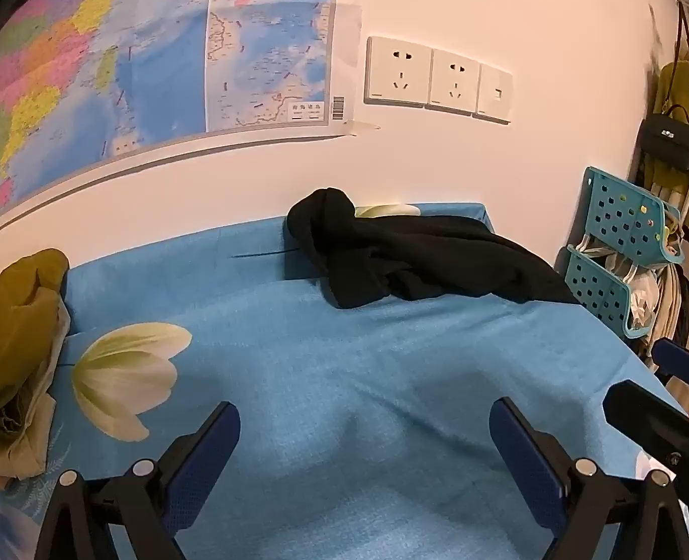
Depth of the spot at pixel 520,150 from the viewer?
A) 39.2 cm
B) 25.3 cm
A
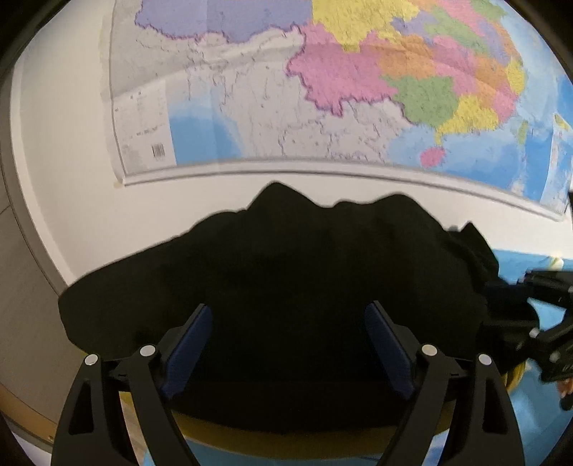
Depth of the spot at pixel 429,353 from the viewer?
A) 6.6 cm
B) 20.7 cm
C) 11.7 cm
A
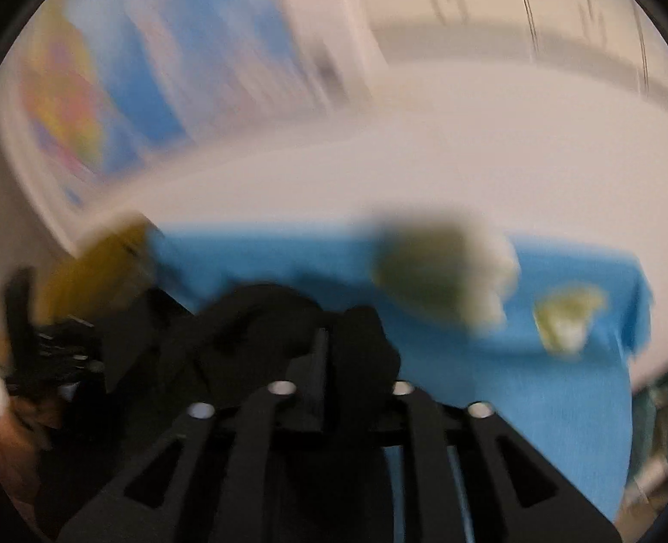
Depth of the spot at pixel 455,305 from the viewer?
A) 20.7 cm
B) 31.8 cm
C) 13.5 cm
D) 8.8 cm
A
